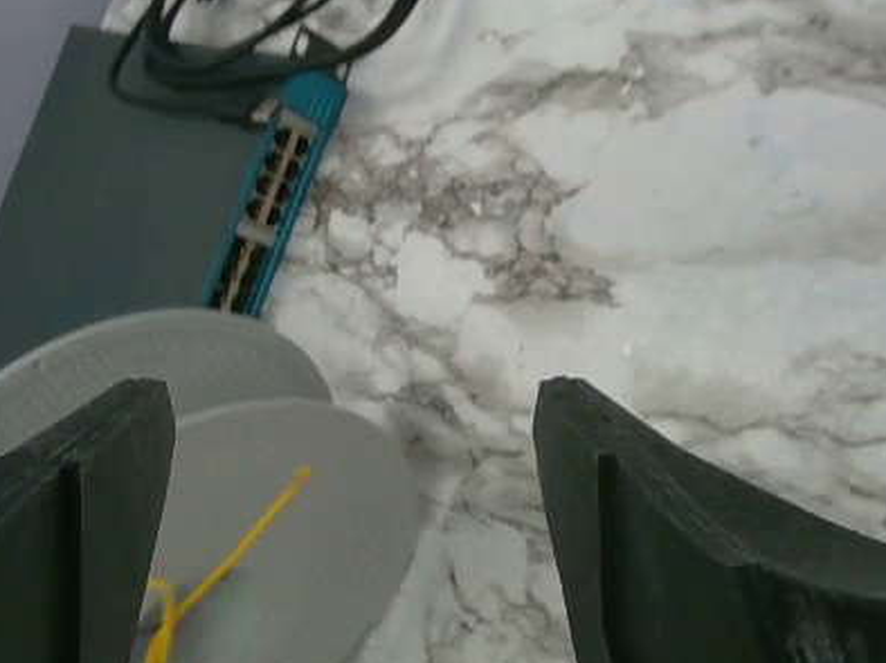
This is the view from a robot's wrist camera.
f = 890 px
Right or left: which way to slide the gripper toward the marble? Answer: It's right for the marble.
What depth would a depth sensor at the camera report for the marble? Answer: Somewhere near 34.8 cm.
